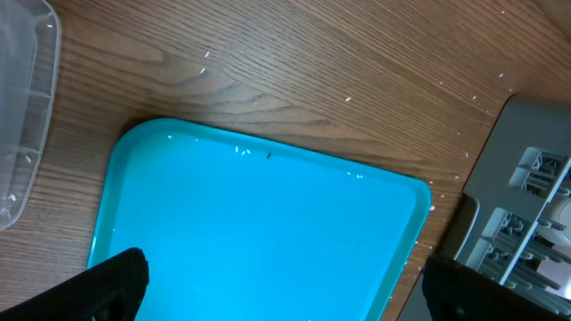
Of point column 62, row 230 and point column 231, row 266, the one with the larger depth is point column 231, row 266.
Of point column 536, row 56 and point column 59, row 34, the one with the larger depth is point column 536, row 56.
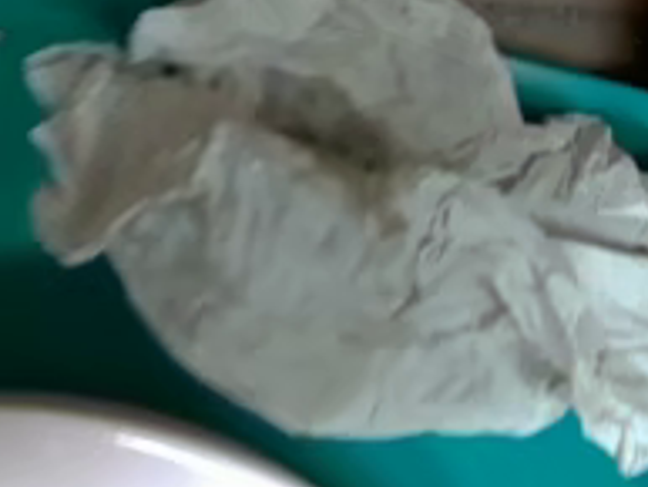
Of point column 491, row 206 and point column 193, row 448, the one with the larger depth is point column 193, row 448.
